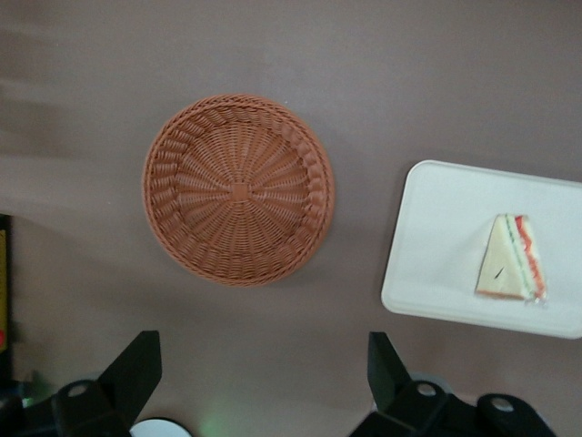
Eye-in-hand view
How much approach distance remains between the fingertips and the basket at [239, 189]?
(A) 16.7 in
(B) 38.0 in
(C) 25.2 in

A

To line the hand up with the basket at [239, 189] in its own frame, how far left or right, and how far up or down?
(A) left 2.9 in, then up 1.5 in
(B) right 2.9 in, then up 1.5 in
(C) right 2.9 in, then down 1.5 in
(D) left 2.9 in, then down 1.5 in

A

